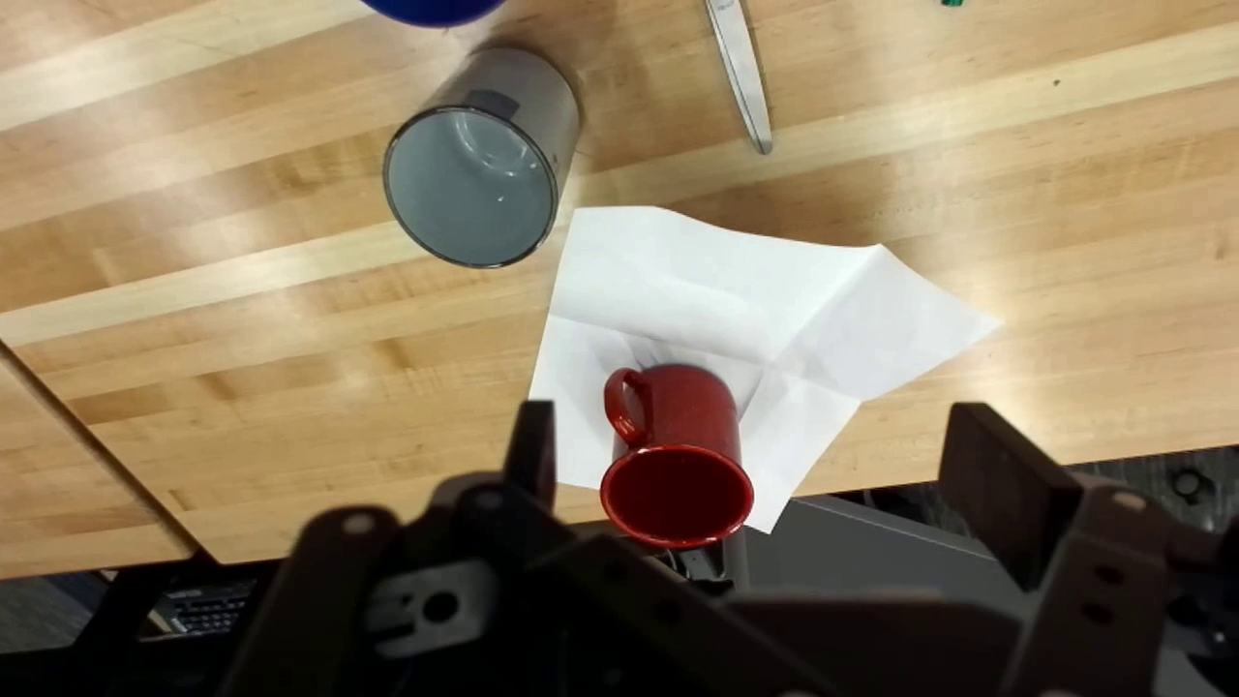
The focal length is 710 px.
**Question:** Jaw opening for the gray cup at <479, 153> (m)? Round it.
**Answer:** 0.07

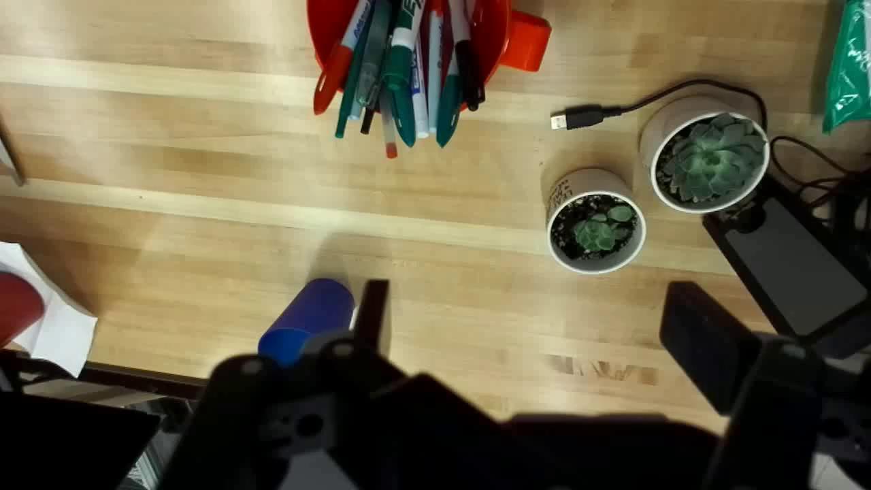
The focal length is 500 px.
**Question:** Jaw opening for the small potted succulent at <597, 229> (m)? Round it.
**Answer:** 0.08

